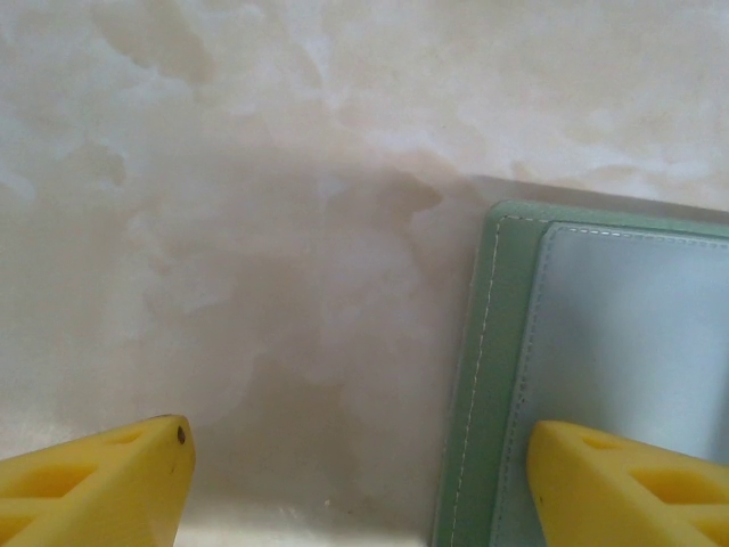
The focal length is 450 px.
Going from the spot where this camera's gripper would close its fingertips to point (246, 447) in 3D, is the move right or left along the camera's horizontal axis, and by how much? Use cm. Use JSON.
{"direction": "left", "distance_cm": 2.6}

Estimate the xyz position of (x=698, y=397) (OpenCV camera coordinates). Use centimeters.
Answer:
(6.9, 2.4, 9.0)

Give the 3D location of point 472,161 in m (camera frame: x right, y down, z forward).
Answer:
(0.025, -0.025, 0.096)

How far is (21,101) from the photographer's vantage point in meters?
0.098

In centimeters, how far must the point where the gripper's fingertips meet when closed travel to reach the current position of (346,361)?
1.7

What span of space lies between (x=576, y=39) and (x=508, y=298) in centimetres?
5.7

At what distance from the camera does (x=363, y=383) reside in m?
0.099

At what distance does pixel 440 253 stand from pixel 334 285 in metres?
0.024

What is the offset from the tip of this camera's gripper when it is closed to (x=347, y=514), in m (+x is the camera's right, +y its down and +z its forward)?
(-0.003, 0.019, 0.007)

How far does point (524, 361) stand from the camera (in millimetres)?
91

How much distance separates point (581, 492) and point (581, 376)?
0.96 inches

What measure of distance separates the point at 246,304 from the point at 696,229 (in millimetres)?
94

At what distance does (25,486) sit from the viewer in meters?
0.068

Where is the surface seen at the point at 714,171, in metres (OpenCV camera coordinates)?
(0.076, -0.023, 0.094)

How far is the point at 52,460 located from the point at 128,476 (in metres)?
0.013

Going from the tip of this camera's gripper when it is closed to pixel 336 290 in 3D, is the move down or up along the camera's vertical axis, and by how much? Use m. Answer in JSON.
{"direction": "up", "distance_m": 0.031}

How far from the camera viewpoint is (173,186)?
9.8 centimetres

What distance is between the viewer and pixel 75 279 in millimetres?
100

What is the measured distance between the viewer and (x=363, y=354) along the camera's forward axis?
99 millimetres

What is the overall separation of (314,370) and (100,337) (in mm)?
49

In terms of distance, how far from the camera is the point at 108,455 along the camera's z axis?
0.073 metres

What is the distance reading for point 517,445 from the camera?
3.69 inches
